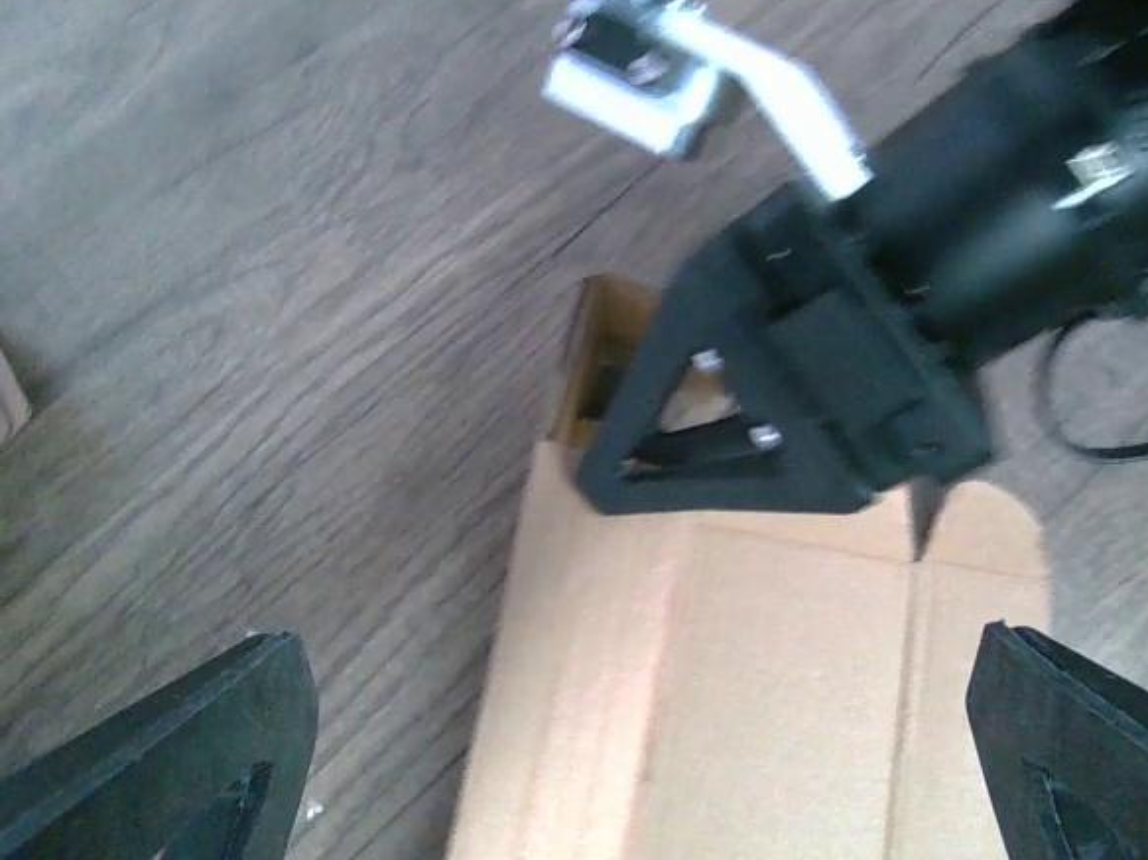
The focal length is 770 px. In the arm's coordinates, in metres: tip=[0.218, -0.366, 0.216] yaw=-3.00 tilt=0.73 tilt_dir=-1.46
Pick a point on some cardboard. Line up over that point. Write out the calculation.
Cardboard: at (719, 683)
Going straight down, the gripper lands at: (635, 651)
Gap right in the image ≈ 0.032 m
Gap up in the image ≈ -0.014 m
Image right, in the arm's axes = (cos(yaw), sin(yaw)) = (cos(-3.00), sin(-3.00)) = (-0.990, -0.141)
Image up, in the arm's axes = (-sin(yaw), cos(yaw)) = (0.141, -0.990)
Move = gap right × image right + gap up × image up = 0.032 × (-0.990, -0.141) + (-0.014) × (0.141, -0.990) = (-0.034, 0.009) m
Target = tip + move = (0.218, -0.366) + (-0.034, 0.009) = (0.184, -0.357) m
Distance to move = √((-0.034)² + 0.009²) = 0.035 m
Lined up before moving (within 0.02 m)? 0.035 ≥ 0.02, so no
